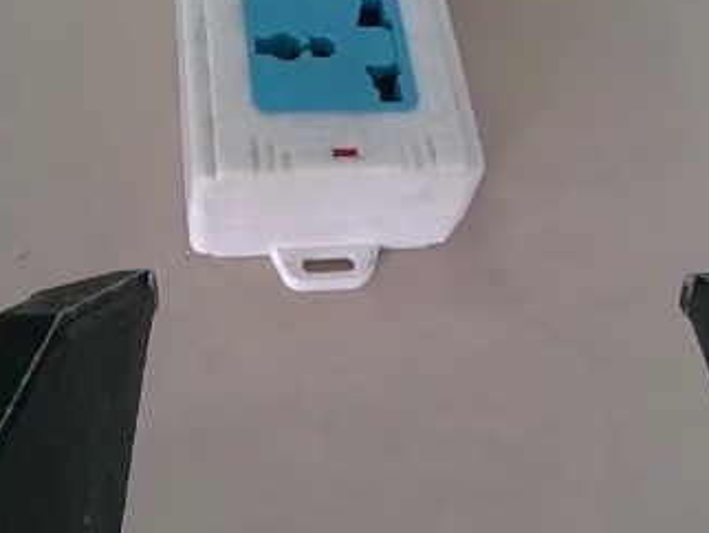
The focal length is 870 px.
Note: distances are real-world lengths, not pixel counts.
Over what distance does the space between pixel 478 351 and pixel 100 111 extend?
109 mm

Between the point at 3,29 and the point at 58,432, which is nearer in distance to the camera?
the point at 58,432

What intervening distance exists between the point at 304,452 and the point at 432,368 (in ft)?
0.118

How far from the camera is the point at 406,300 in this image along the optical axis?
20.8cm

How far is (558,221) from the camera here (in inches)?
8.95

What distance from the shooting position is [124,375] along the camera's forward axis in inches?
3.68

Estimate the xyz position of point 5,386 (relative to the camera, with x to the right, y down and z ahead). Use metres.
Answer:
(-0.028, 0.009, 0.069)

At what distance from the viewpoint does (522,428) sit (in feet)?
0.658

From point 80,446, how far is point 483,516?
0.421 feet

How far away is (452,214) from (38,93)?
10.5 cm

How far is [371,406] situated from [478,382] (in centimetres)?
2.7

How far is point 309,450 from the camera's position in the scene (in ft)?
0.619

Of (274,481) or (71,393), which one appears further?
(274,481)

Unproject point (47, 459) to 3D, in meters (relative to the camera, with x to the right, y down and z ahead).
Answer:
(-0.025, 0.016, 0.071)

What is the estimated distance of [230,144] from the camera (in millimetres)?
169

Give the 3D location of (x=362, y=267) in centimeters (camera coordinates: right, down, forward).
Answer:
(0.2, 0.0, 20.5)

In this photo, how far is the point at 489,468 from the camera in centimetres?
19.5

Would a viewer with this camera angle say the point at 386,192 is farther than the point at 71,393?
Yes

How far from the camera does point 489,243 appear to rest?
8.65 inches

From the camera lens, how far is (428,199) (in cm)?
18.5

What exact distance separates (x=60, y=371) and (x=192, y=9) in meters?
0.127
